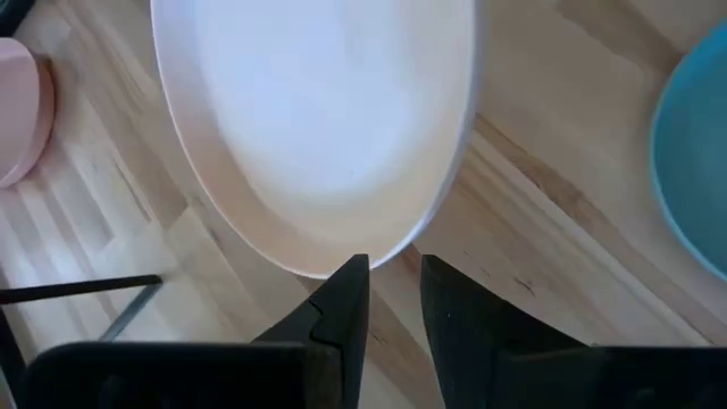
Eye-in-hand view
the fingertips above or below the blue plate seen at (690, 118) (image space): Below.
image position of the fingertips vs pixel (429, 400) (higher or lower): Higher.
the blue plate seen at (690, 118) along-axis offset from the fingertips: 0.122 m.
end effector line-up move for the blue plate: 0.179 m right, 0.032 m up.
